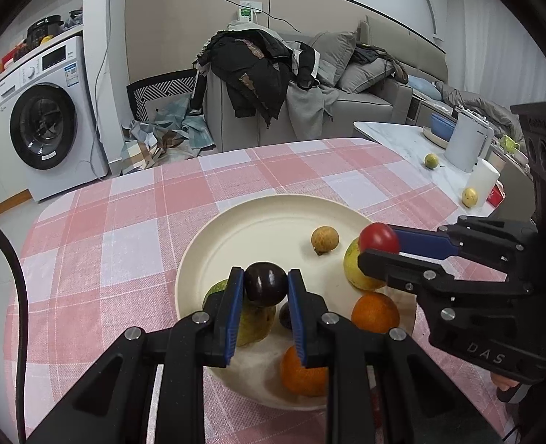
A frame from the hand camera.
I need the actual distance from pixel (x=204, y=146) to pixel (x=258, y=207), not the on-screen one.
A: 43.7 inches
B: 31.1 inches
Answer: A
Which is closer to where the photo was taken from, pixel (x=204, y=146) or pixel (x=376, y=156)?
A: pixel (x=376, y=156)
B: pixel (x=204, y=146)
Answer: A
Need to know if pixel (x=272, y=118) is further from the camera than pixel (x=258, y=207).
A: Yes
B: No
Answer: A
